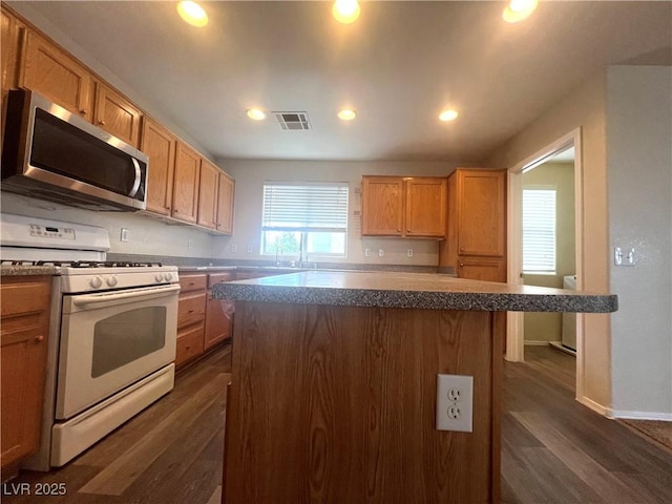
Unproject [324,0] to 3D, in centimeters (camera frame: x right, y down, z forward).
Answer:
(-6, -135, 166)

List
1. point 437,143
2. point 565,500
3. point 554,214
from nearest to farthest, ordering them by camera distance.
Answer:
1. point 565,500
2. point 437,143
3. point 554,214

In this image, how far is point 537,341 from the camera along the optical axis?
162 inches

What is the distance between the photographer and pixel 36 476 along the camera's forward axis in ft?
4.41

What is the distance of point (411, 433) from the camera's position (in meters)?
0.70

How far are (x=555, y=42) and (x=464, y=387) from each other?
2305 millimetres

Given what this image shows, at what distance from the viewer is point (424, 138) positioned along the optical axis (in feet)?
11.2

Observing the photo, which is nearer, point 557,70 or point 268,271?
point 557,70

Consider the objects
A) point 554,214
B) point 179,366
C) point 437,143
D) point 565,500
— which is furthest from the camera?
point 554,214

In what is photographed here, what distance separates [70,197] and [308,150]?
2.56 meters

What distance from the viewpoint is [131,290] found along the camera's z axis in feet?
5.97

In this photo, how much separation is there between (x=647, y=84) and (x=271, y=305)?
2.99 meters

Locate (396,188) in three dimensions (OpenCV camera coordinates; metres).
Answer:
(0.77, -0.81, 3.95)

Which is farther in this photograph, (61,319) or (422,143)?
(422,143)

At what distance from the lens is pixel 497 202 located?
346 centimetres

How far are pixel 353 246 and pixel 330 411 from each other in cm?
353

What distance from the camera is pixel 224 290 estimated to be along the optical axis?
0.63 meters

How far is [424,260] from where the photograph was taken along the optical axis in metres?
4.16

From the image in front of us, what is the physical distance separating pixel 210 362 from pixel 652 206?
3770mm

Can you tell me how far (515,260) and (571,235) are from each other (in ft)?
5.03

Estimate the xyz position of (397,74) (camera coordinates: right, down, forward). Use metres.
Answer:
(0.45, -1.31, 2.27)

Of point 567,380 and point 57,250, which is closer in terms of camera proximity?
point 57,250

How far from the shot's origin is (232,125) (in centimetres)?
325
